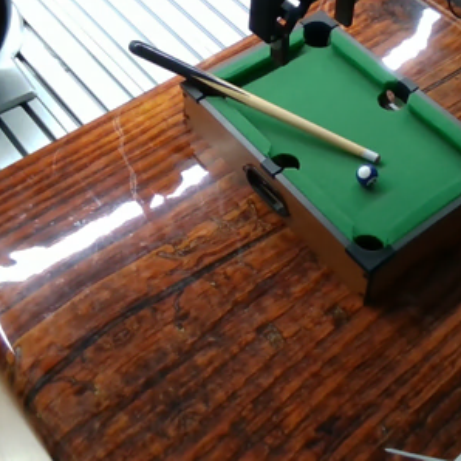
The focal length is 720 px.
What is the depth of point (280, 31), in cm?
67.9
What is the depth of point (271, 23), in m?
0.660
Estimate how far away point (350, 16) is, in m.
0.745
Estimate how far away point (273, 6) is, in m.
0.646
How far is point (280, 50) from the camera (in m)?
0.706
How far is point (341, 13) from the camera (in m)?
0.755
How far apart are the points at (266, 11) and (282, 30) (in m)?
0.034
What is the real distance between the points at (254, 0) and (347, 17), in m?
0.133
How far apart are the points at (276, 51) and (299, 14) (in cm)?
4.8
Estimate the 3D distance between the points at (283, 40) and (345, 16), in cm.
9.3
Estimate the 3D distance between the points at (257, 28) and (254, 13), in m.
0.015
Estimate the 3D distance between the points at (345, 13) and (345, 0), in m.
0.015
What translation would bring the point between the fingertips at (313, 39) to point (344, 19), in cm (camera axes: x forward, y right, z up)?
1.3, 3.3, 2.4
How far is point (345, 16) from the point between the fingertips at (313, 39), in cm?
4.4
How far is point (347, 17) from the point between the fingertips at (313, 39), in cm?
4.4
